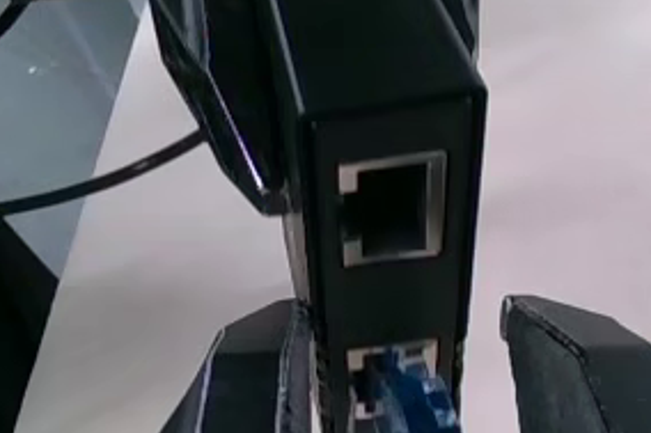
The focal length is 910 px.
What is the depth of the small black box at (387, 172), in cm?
9.4
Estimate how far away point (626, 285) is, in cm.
25.9
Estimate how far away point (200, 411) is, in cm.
7.3
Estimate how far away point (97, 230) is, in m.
0.362
